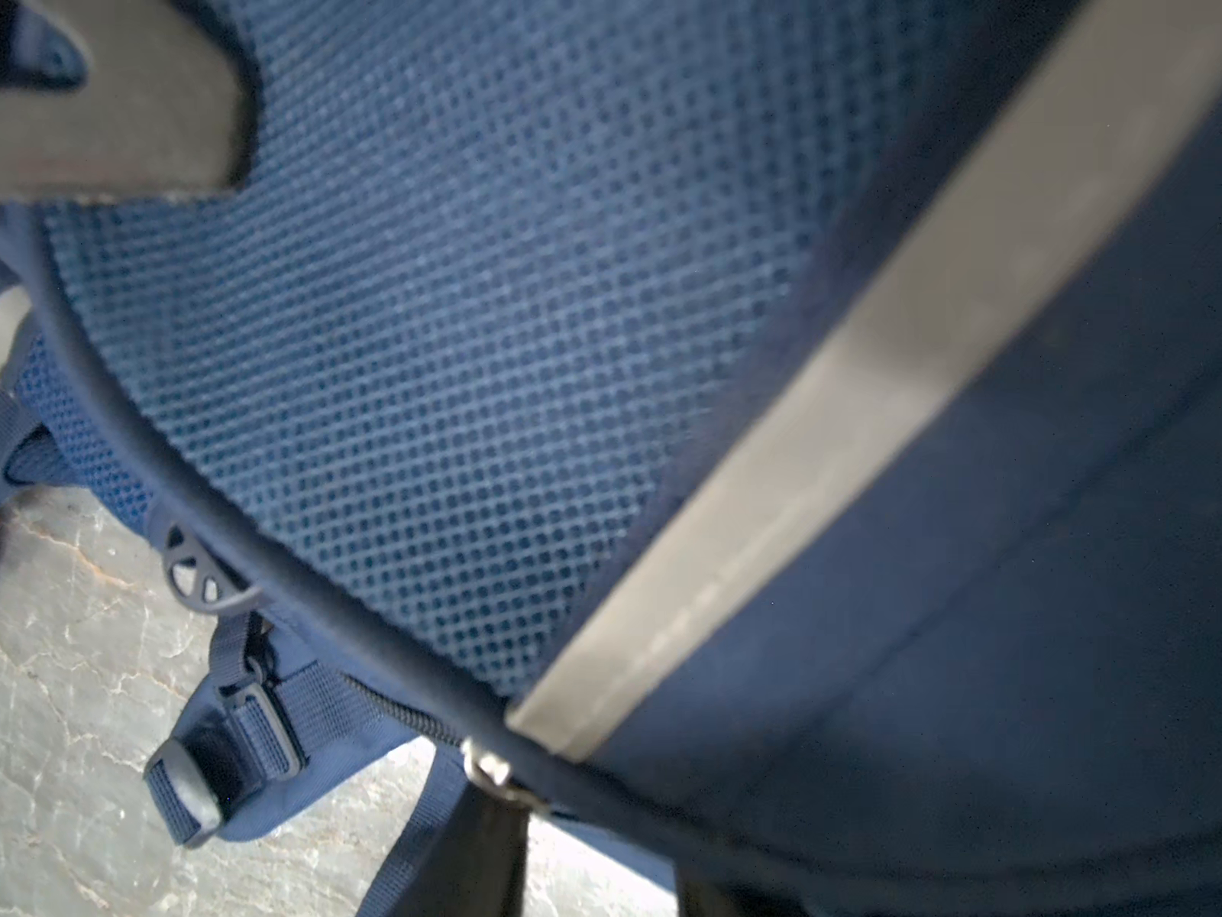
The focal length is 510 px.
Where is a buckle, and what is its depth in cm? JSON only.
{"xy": [178, 785], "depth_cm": 18.0}
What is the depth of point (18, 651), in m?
0.219
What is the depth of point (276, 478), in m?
0.064
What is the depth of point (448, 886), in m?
0.060
